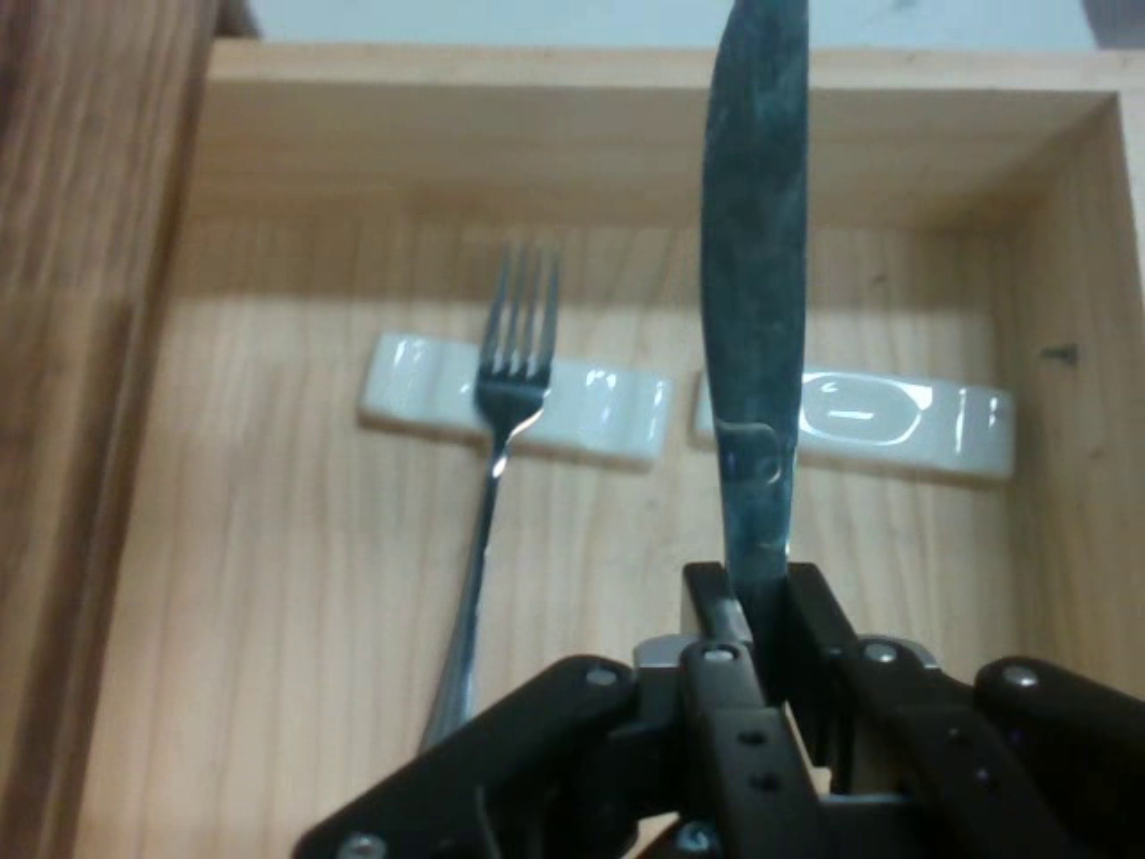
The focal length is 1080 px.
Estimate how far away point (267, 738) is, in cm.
38.6
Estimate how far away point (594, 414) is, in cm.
41.4
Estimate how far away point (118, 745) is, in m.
0.386
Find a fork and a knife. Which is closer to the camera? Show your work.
Fork: at (514, 365), depth ≈ 41.8 cm
Knife: at (754, 219), depth ≈ 16.3 cm
Comparison: 16.3 < 41.8
Closer to the camera: knife
